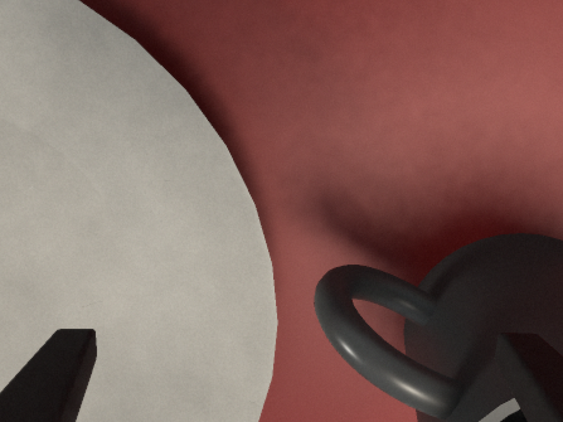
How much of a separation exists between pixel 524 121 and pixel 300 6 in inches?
2.93

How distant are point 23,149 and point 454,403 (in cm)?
15.1

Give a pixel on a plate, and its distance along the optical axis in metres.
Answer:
[37,219], 0.235 metres

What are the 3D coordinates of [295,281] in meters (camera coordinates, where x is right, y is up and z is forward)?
(0.005, -0.023, 0.240)

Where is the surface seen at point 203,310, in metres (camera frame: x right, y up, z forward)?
(-0.025, -0.032, 0.232)

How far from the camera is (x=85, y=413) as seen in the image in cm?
25.8

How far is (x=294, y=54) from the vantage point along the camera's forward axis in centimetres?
21.6

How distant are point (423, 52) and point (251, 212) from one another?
0.069 m

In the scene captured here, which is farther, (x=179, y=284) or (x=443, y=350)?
(x=179, y=284)

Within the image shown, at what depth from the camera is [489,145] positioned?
22.1 centimetres

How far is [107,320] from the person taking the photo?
0.805 ft

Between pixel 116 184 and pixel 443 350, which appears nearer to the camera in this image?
pixel 443 350

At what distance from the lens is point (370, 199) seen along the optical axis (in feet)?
0.750

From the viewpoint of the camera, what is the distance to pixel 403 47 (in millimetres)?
213

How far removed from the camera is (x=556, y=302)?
0.598 ft

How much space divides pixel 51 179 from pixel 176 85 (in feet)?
0.193

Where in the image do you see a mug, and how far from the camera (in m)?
[471, 323], 0.189 m

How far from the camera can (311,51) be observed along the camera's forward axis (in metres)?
0.215
